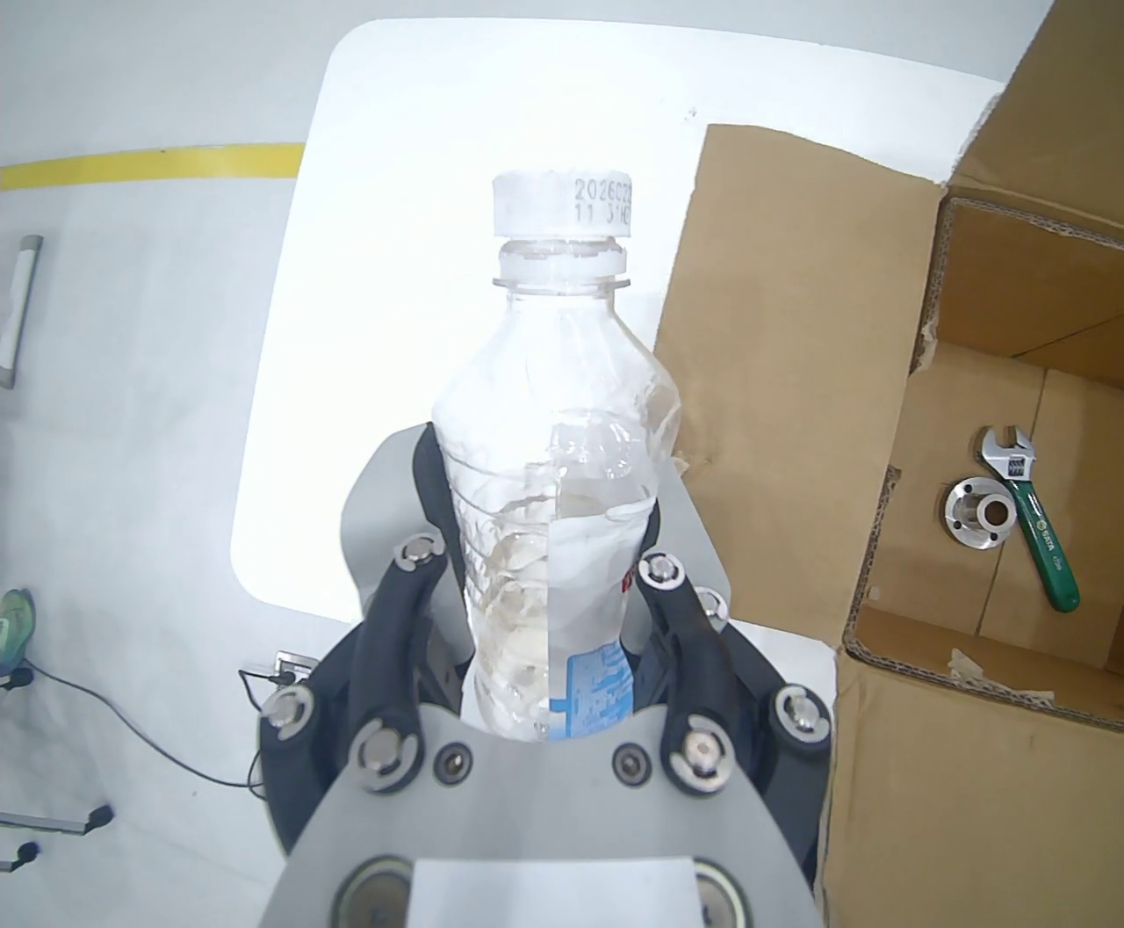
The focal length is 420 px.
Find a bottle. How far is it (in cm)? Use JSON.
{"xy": [559, 424], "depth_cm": 8.7}
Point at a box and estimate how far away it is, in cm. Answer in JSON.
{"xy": [853, 314], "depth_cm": 19.6}
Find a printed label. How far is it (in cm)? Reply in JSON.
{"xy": [599, 677], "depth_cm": 12.4}
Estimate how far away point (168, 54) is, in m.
1.097
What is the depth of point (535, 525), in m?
0.095
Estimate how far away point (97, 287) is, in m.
1.104
